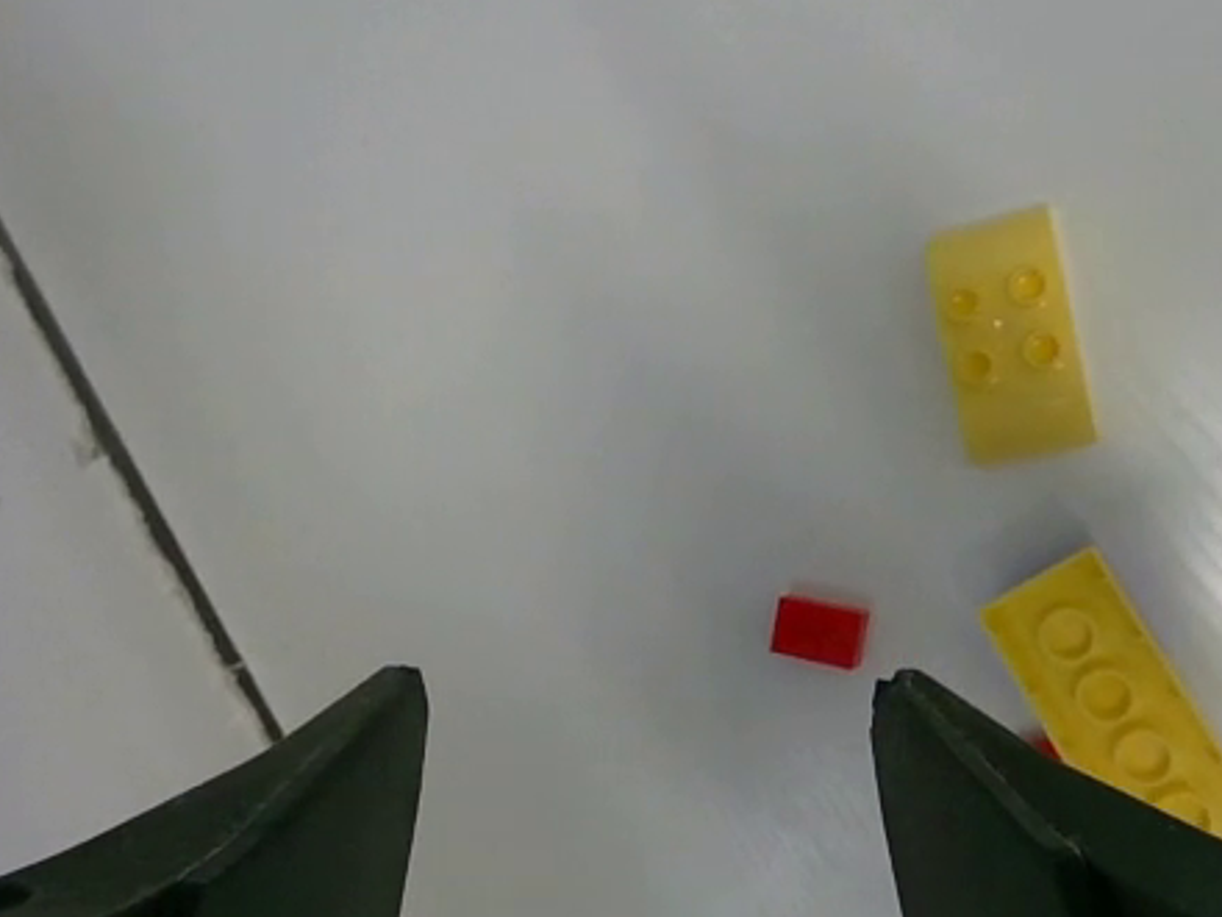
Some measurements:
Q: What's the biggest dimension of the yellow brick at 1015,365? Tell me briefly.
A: Estimated 61 millimetres.
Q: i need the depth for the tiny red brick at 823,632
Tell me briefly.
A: Depth: 298 millimetres.
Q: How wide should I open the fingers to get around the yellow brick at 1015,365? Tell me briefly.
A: My estimate is 31 millimetres.
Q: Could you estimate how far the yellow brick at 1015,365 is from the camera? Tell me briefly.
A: The camera is 267 millimetres from the yellow brick at 1015,365.
